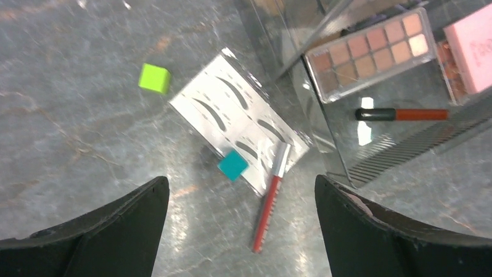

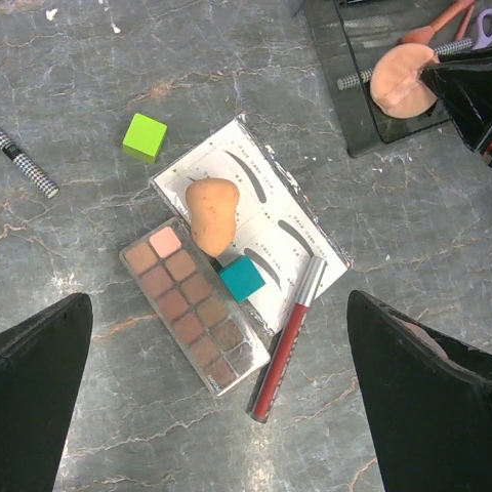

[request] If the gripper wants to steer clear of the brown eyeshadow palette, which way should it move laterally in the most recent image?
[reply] right
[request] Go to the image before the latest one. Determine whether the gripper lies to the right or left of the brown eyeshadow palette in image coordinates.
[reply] left
